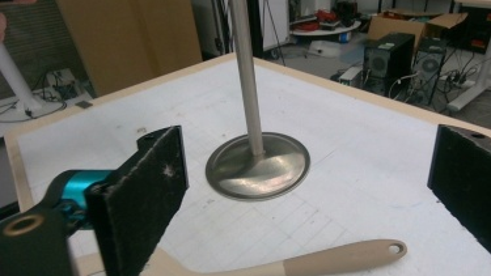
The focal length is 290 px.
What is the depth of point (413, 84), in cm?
172.0
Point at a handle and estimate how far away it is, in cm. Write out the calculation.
Position in the image: (364, 255)
Opposite edges: (286, 271), (405, 247)
Span in pixels = √((405 − 286)² + (271 − 247)²) = 121 px
Real span ≈ 11.7 cm
Distance from the camera = focal length × real span / span in pixels = 290 × 11.7 / 121 = 28.0 cm
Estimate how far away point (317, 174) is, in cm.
37.9
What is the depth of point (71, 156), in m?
0.456
